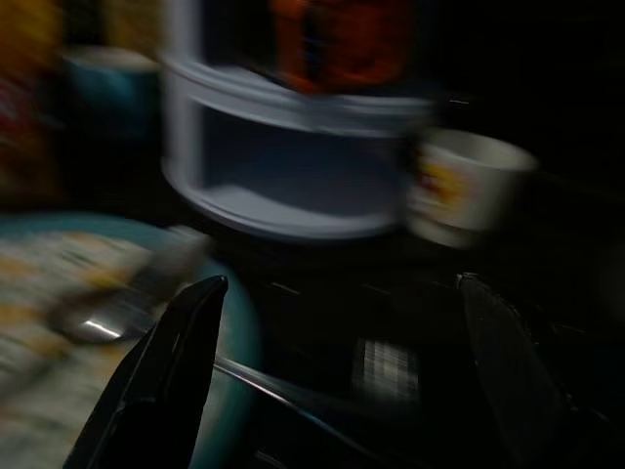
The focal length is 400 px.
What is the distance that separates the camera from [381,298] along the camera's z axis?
27.4 cm

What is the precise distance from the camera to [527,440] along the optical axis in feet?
0.24

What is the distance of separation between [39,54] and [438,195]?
1.110 ft

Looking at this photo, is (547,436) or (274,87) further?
(274,87)

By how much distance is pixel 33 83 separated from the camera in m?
0.30

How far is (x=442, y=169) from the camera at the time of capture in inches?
13.03

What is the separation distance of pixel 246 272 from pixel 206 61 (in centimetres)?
15.9

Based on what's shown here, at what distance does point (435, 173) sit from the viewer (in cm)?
33.5

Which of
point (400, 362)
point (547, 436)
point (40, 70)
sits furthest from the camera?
point (40, 70)

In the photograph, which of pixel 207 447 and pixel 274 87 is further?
pixel 274 87

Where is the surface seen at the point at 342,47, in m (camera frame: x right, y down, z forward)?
(0.021, -0.118, 0.253)

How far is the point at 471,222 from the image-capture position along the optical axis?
1.119 feet

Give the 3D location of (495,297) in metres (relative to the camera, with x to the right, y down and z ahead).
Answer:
(0.044, 0.016, 0.093)

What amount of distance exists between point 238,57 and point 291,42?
0.222 ft

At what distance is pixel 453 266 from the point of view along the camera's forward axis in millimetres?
328

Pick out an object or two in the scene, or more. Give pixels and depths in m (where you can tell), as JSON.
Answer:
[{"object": "white printed mug", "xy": [465, 185], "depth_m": 0.328}, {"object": "white tiered rack", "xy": [282, 185]}, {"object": "spoon", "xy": [108, 313], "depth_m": 0.191}]

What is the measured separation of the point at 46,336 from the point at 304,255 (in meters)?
0.18

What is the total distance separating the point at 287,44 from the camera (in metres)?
0.25
